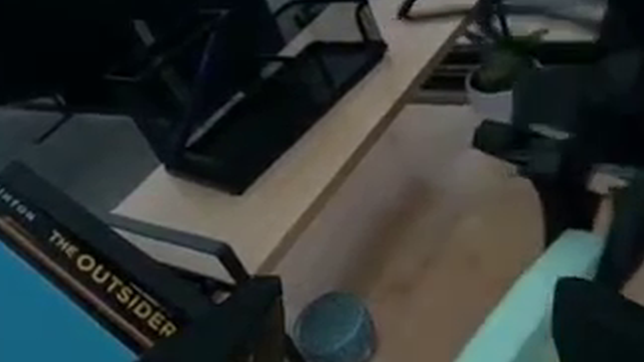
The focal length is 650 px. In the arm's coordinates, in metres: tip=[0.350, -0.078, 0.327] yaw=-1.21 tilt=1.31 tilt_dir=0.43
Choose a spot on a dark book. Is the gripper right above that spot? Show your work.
Dark book: at (86, 251)
Going straight down, the gripper lands: below the picture
Error right in the picture: about -0.207 m
Error up in the picture: about 0.205 m
Picture right, in the arm's axes = (cos(yaw), sin(yaw)) = (cos(-1.21), sin(-1.21)) = (0.353, -0.936)
Picture up, in the arm's axes = (-sin(yaw), cos(yaw)) = (0.936, 0.353)
Move = error right * picture right + error up * picture up = -0.207 * (0.353, -0.936) + 0.205 * (0.936, 0.353) = (0.119, 0.266) m
Target = tip + move = (0.350, -0.078) + (0.119, 0.266) = (0.469, 0.188) m
Distance to move = sqrt(0.119^2 + 0.266^2) = 0.291 m
Lined up (within 0.02 m)? 0.291 >= 0.02, so no
